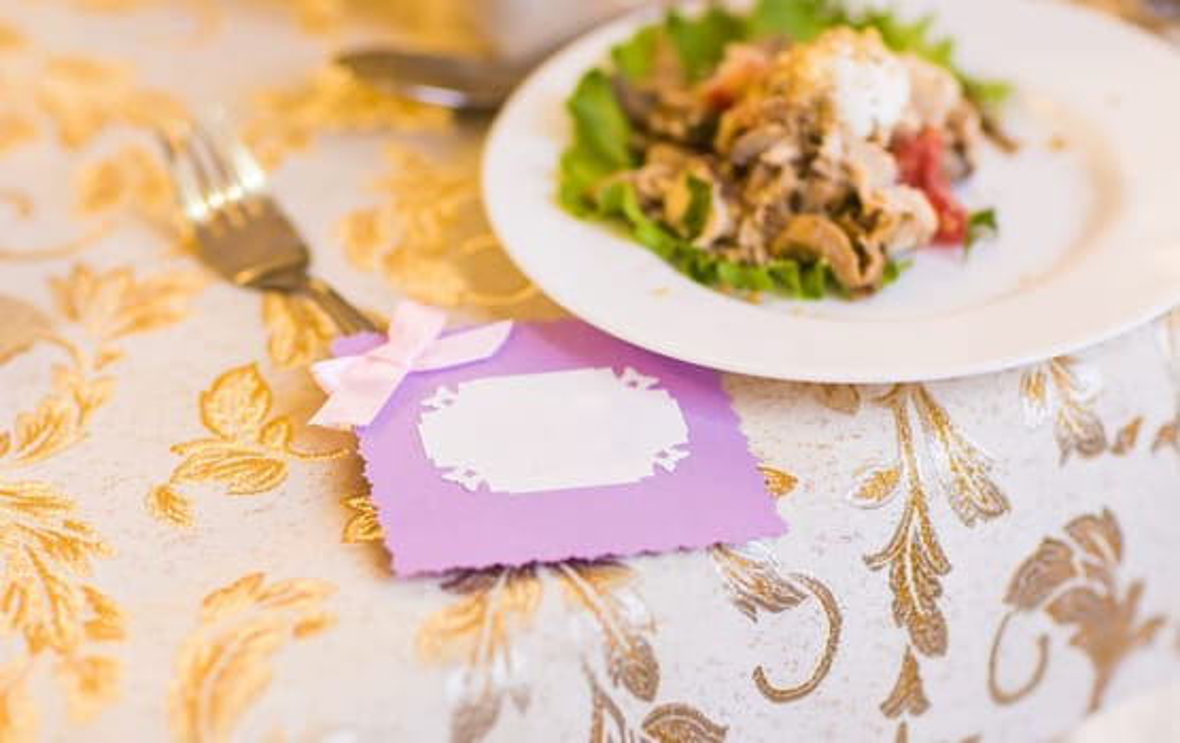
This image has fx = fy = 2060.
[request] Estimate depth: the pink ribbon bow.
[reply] Somewhere near 0.470 metres.
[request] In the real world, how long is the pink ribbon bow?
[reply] Around 0.050 metres, longest side.
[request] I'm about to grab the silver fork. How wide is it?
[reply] Roughly 0.024 metres.
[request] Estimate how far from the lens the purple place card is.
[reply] It's about 0.445 metres away.
